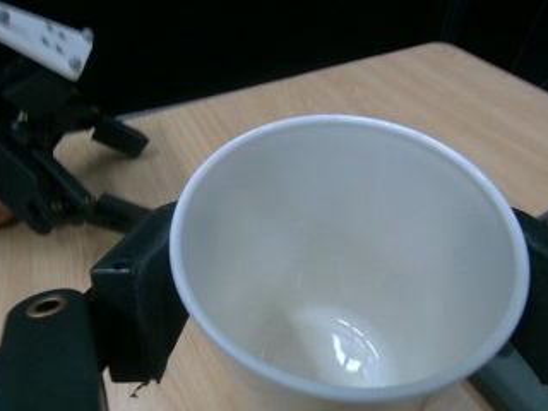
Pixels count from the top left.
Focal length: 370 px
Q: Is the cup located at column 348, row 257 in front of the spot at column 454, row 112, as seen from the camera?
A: Yes.
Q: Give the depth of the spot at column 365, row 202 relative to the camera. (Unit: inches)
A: 4.2in.
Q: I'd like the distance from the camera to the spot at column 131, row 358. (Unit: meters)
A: 0.072m.
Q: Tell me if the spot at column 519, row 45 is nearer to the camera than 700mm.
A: No.
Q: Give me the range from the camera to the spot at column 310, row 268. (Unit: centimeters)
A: 12.8cm.
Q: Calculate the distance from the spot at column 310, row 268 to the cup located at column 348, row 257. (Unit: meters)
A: 0.014m.
